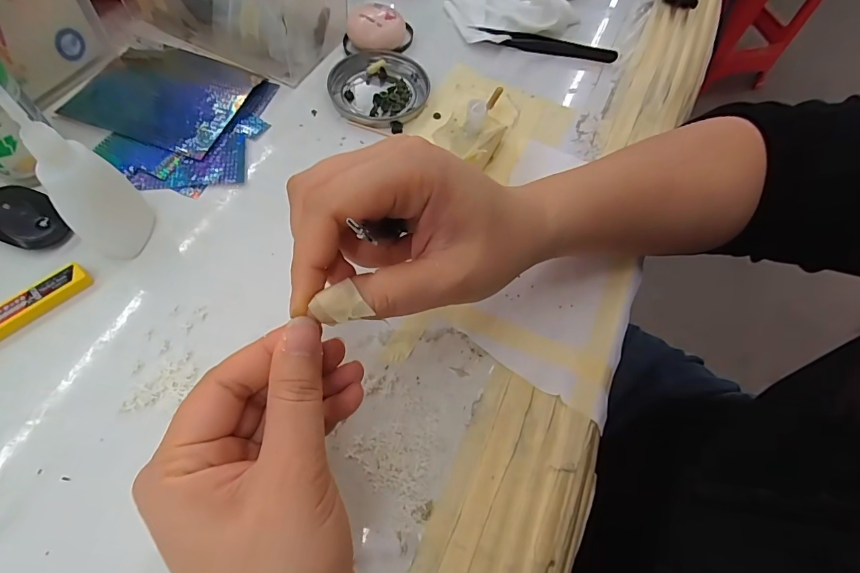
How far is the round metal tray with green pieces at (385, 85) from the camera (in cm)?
32.9
